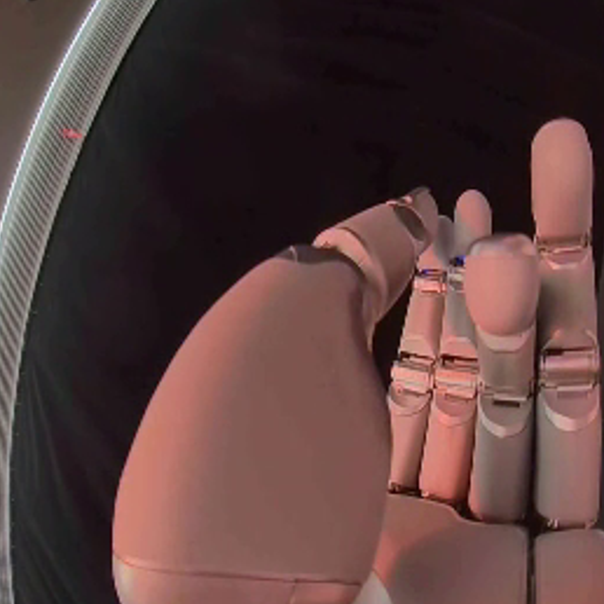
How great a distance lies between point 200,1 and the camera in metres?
0.969

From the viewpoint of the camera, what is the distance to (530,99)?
19.71 inches

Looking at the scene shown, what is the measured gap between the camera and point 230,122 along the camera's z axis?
0.789 meters

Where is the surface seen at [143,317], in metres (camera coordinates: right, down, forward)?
(-0.432, 0.032, 0.816)

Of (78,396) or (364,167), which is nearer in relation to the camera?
(364,167)

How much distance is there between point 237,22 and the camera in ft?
2.818

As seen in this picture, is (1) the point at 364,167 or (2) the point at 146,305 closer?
(1) the point at 364,167

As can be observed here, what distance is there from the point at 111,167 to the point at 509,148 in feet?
3.898

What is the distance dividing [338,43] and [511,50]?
42.5 cm

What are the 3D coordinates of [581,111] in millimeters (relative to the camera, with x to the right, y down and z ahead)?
(578, -336, 449)

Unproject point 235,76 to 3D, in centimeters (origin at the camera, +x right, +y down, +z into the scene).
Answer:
(-20.5, -51.0, 81.4)

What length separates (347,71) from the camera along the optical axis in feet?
2.225

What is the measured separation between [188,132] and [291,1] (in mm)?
435

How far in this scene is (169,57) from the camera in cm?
96.2

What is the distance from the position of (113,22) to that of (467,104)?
4.609ft

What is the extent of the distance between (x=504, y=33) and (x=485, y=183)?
348mm

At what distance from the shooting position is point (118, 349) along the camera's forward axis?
0.845 meters

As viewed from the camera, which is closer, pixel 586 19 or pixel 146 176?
pixel 586 19

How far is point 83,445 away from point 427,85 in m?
1.269

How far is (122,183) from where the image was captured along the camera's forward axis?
938 millimetres

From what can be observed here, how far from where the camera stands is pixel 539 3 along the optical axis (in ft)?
1.671
